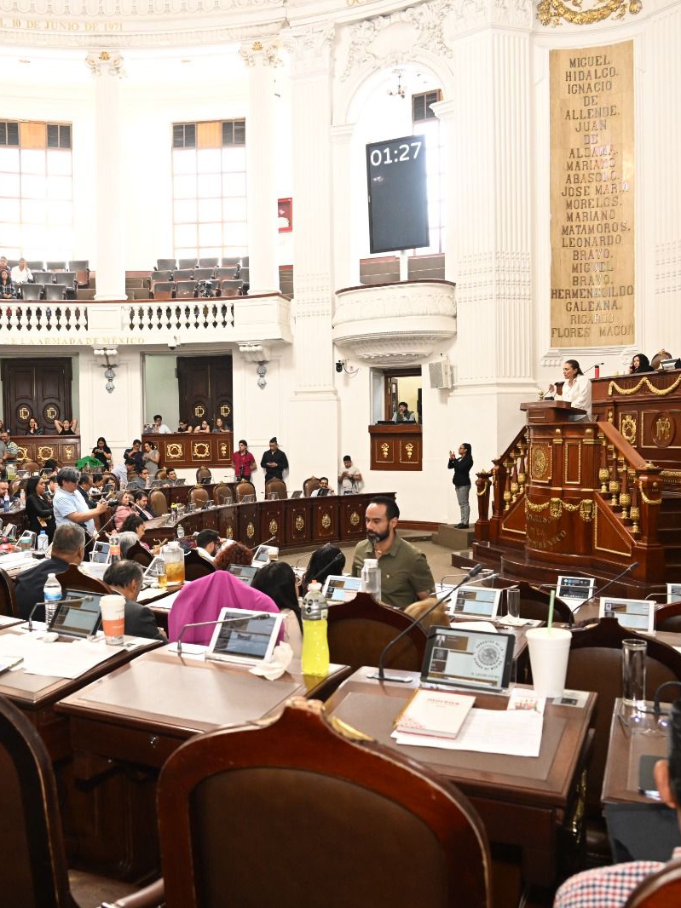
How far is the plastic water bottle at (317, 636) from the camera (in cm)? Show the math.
Edge pixels: (315, 582), (315, 678)
Physical span ≈ 34.1 cm
Span in pixels = 678 − 582 = 96 px
Focal length ≈ 830 px
Distance from the camera = focal length × physical span / span in pixels = 830 × 34.1 / 96 = 294.8 cm
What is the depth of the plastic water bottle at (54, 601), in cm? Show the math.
Edge pixels: (51, 573), (51, 621)
Physical span ≈ 23.9 cm
Span in pixels = 621 − 573 = 48 px
Distance from the camera = focal length × physical span / span in pixels = 830 × 23.9 / 48 = 413.3 cm
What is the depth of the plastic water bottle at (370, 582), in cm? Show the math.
Edge pixels: (373, 557), (375, 600)
Physical span ≈ 24.6 cm
Span in pixels = √((375 − 373)² + (600 − 557)²) = 43 px
Distance from the camera = focal length × physical span / span in pixels = 830 × 24.6 / 43 = 474.8 cm
